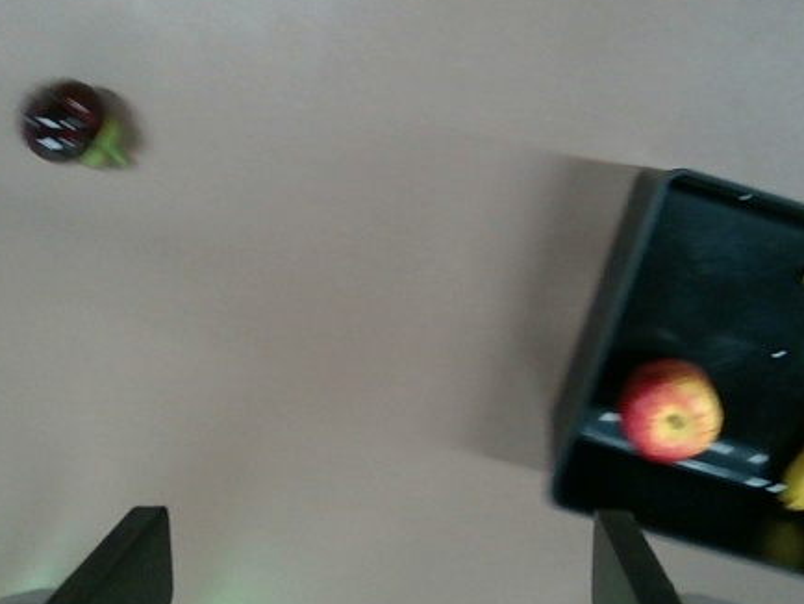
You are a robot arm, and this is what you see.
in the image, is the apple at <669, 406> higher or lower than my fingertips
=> higher
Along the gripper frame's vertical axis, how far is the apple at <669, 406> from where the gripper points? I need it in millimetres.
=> 57 down
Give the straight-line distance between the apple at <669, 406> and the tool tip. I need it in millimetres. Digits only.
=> 380
